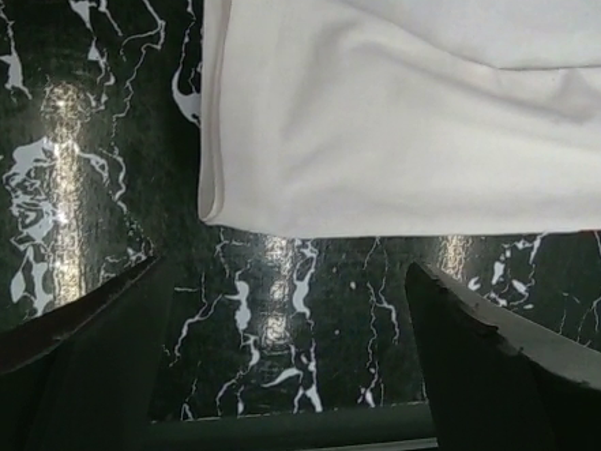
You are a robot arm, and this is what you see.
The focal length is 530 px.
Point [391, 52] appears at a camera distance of 268 mm.
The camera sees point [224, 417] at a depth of 314 mm.
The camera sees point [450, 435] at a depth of 112 mm.
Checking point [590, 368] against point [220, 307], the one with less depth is point [590, 368].
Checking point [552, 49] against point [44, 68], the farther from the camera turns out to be point [552, 49].
